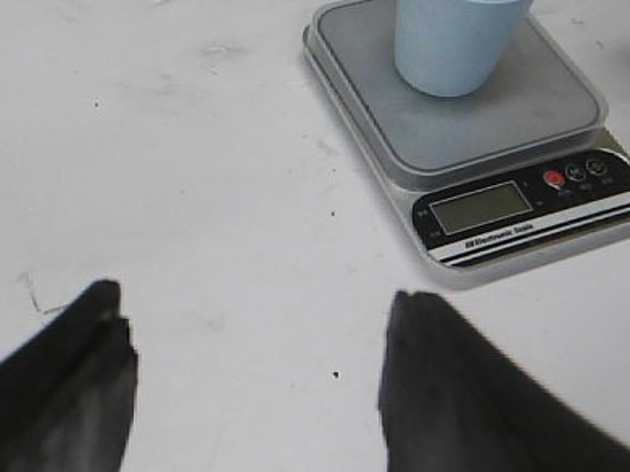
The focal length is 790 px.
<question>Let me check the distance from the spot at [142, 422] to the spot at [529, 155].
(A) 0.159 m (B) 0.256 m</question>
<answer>(B) 0.256 m</answer>
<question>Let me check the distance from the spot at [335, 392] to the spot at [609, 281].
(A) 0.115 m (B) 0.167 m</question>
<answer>(B) 0.167 m</answer>
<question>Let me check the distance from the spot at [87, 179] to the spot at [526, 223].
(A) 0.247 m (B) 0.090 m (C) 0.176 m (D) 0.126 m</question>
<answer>(A) 0.247 m</answer>
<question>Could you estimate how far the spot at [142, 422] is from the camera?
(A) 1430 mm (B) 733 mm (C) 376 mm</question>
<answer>(C) 376 mm</answer>
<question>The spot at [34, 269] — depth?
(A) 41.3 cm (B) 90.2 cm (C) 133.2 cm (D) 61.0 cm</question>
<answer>(A) 41.3 cm</answer>
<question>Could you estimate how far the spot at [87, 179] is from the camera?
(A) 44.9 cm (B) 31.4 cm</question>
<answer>(A) 44.9 cm</answer>
